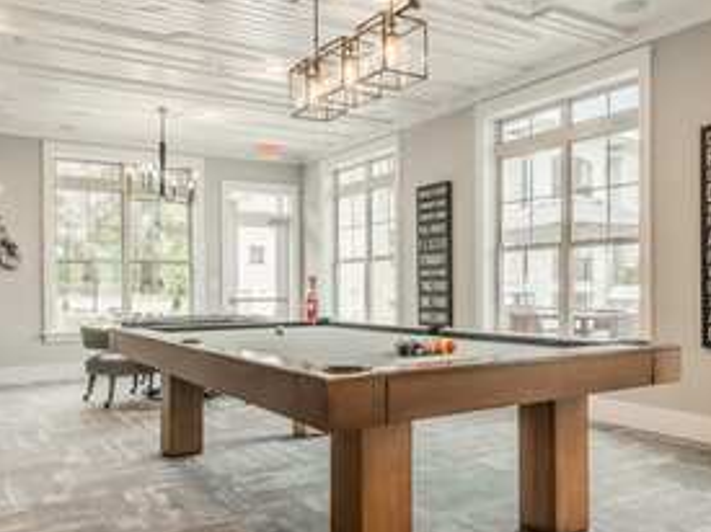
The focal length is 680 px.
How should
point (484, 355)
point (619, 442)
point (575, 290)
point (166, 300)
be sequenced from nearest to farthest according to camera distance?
point (484, 355), point (619, 442), point (575, 290), point (166, 300)

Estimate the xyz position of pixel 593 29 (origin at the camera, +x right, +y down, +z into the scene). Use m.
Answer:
(1.70, -1.67, 4.79)

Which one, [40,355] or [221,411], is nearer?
[221,411]

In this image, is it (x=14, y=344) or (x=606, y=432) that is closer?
(x=606, y=432)

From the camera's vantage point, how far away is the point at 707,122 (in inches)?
172

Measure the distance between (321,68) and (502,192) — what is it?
3.20 metres

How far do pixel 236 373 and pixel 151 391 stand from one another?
14.2 feet

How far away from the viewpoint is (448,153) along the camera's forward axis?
671 cm

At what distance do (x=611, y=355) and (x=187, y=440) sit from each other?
2711 mm

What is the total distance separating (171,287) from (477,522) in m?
6.35

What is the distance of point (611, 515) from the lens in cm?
302

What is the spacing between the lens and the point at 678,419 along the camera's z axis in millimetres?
4462

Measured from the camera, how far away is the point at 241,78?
5910 millimetres

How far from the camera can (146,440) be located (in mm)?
4688

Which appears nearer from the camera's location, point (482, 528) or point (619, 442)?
point (482, 528)

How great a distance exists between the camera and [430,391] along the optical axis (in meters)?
2.17

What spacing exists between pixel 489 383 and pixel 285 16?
3.17 metres

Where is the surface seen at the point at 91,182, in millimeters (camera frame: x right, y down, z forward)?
(-3069, -972, 8170)

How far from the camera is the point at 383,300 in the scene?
811cm

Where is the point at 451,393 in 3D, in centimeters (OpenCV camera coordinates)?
(32, 42, 222)

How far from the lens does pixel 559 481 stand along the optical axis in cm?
277

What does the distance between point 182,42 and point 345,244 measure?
4157mm

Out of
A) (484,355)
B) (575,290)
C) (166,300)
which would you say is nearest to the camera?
(484,355)
